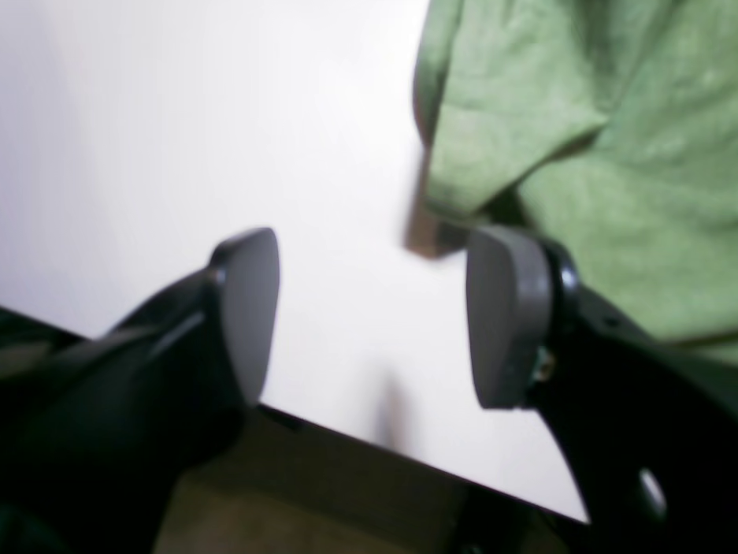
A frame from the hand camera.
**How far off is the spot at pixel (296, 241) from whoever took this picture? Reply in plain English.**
The camera is 0.186 m from the spot at pixel (296, 241).

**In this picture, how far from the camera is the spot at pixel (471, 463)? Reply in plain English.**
Roughly 0.176 m.

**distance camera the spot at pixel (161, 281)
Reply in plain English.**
That's 0.192 m.

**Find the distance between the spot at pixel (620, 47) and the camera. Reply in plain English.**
Approximately 0.174 m.

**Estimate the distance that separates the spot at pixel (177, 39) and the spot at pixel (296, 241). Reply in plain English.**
Around 0.107 m.

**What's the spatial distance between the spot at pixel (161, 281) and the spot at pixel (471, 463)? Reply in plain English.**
approx 0.155 m

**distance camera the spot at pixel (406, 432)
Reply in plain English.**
The spot at pixel (406, 432) sits about 0.179 m away.

